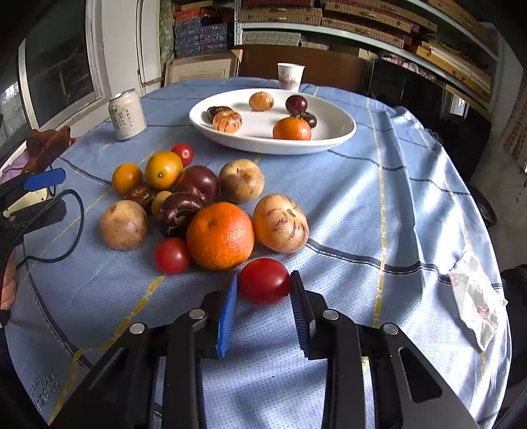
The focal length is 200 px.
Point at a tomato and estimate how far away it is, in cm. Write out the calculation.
Position in the image: (263, 280)
Endpoints: (264, 257), (264, 306)
Apparent span = 306 − 257 = 49 px
Actual span ≈ 3.0 cm
Distance from the camera = focal length × actual span ÷ apparent span = 200 × 3.0 ÷ 49 = 12.2 cm
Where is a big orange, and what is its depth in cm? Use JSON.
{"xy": [220, 236], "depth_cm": 12.0}
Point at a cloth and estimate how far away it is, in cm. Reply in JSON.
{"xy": [412, 214], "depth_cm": 17.7}
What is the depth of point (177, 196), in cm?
14.1
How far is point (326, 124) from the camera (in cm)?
30.5
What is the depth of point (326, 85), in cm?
102.3
